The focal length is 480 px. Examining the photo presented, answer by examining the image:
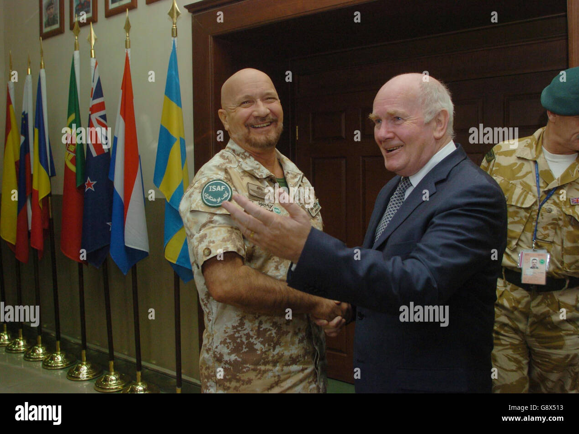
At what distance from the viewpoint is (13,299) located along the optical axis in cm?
423

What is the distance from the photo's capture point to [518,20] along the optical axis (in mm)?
2221

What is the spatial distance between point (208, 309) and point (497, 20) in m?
1.85

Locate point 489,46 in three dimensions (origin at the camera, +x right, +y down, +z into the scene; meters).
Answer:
(0.96, -0.82, 2.31)

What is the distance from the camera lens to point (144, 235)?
2.77 meters

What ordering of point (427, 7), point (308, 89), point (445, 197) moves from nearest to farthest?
point (445, 197)
point (427, 7)
point (308, 89)

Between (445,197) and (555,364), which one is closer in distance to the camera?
(445,197)

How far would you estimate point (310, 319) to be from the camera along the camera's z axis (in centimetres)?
158

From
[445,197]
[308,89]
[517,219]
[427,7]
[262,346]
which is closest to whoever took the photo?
[445,197]

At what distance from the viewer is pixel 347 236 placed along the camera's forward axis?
9.29 feet

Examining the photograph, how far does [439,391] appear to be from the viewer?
1154mm

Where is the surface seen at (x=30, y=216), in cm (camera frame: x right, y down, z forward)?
(-185, 0, 344)

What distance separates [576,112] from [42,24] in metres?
3.81

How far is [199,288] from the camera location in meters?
1.51

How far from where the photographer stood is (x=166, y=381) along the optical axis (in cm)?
299

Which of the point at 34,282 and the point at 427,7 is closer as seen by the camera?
the point at 427,7

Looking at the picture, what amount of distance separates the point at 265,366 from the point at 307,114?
183cm

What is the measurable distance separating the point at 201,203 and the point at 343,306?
20.7 inches

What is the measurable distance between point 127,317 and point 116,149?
1.19m

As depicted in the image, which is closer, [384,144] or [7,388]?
[384,144]

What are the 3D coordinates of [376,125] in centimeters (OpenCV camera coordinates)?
(25, -26, 136)

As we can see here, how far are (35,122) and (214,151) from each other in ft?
5.04

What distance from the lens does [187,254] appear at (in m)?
2.51
